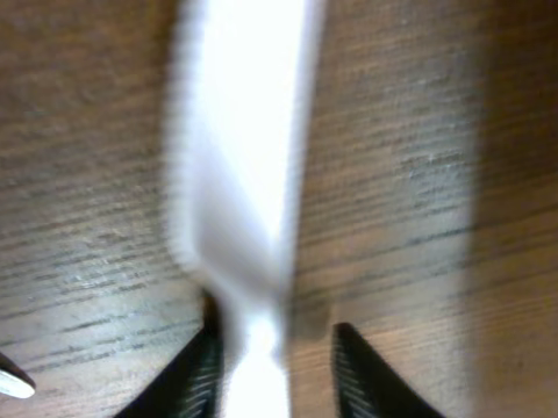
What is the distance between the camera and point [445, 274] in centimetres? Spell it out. Nine centimetres.
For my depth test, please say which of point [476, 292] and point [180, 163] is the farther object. Point [476, 292].
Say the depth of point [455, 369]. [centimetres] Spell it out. Twelve centimetres.
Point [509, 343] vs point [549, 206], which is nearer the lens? Point [549, 206].
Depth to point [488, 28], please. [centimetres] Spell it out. Six centimetres.
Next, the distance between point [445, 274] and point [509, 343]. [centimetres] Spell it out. Four centimetres.
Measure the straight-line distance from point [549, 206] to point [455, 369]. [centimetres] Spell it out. Six centimetres.
